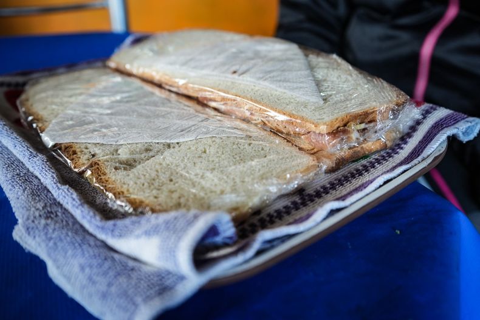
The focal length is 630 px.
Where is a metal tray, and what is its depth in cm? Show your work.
Position in the image: (327, 223)
Edges: (205, 287), (445, 152)
Size in the image = √((445 - 205)² + (287 - 152)²) = 275 px
Physical size ≈ 17.0 cm
Distance from the camera = focal length × physical size / size in the image = 630 × 17.0 / 275 = 38.9 cm
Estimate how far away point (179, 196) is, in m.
0.403
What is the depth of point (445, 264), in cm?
40.2
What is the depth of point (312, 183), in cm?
43.6
